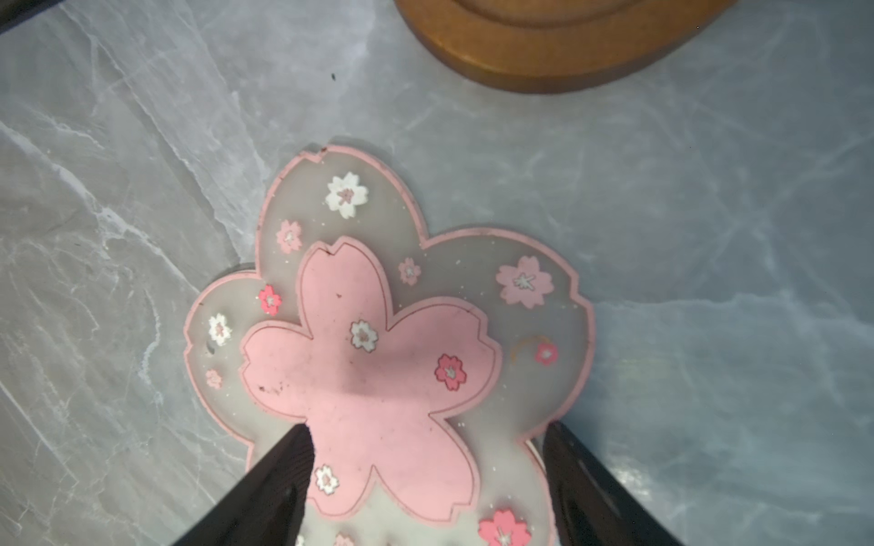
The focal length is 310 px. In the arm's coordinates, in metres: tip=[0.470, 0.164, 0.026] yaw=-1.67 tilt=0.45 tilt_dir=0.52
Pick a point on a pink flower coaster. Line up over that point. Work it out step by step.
Pink flower coaster: at (402, 338)
Going straight down, the gripper lands at: (431, 419)
Gap right in the image ≈ -0.010 m
Gap up in the image ≈ 0.026 m
Image right, in the arm's axes = (cos(yaw), sin(yaw)) = (cos(-1.67), sin(-1.67)) = (-0.099, -0.995)
Image up, in the arm's axes = (-sin(yaw), cos(yaw)) = (0.995, -0.099)
Move = gap right × image right + gap up × image up = -0.010 × (-0.099, -0.995) + 0.026 × (0.995, -0.099) = (0.027, 0.007) m
Goal = tip + move = (0.470, 0.164) + (0.027, 0.007) = (0.497, 0.171) m
Length of the move = √(0.027² + 0.007²) = 0.028 m
Lined up to begin with (within 0.02 m)? 0.028 ≥ 0.02, so no
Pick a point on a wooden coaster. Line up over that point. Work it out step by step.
Wooden coaster: at (526, 46)
Going straight down, the gripper lands at: (431, 419)
Gap right in the image ≈ 0.028 m
Gap up in the image ≈ 0.103 m
Image right, in the arm's axes = (cos(yaw), sin(yaw)) = (cos(-1.67), sin(-1.67)) = (-0.099, -0.995)
Image up, in the arm's axes = (-sin(yaw), cos(yaw)) = (0.995, -0.099)
Move = gap right × image right + gap up × image up = 0.028 × (-0.099, -0.995) + 0.103 × (0.995, -0.099) = (0.100, -0.038) m
Goal = tip + move = (0.470, 0.164) + (0.100, -0.038) = (0.570, 0.126) m
Length of the move = √(0.100² + (-0.038)²) = 0.107 m
Lined up to begin with (within 0.02 m)? 0.107 ≥ 0.02, so no
